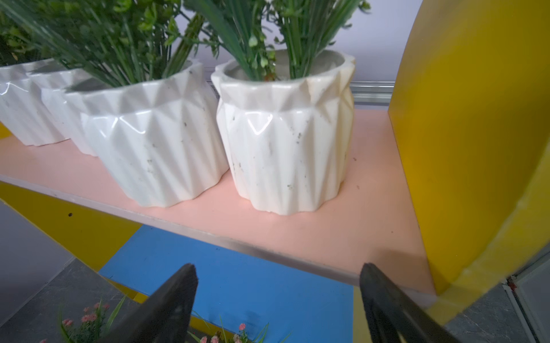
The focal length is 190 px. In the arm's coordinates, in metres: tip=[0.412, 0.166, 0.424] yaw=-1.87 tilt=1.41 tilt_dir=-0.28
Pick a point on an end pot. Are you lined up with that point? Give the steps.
End pot: pixel (285, 148)
Going straight down, the gripper lands at: (279, 287)
Offset right in the picture: about 0.007 m
Offset up in the picture: about 0.044 m
Picture right, in the arm's axes = (cos(yaw), sin(yaw)) = (cos(-1.87), sin(-1.87)) = (-0.295, -0.956)
Picture up, in the arm's axes = (-sin(yaw), cos(yaw)) = (0.956, -0.295)
Move = offset right * picture right + offset up * picture up = 0.007 * (-0.295, -0.956) + 0.044 * (0.956, -0.295) = (0.040, -0.020) m
Goal = tip + move = (0.412, 0.166) + (0.040, -0.020) = (0.452, 0.146) m
Distance to move = sqrt(0.040^2 + (-0.020)^2) = 0.045 m
Lined up (within 0.02 m)? 0.045 >= 0.02, so no
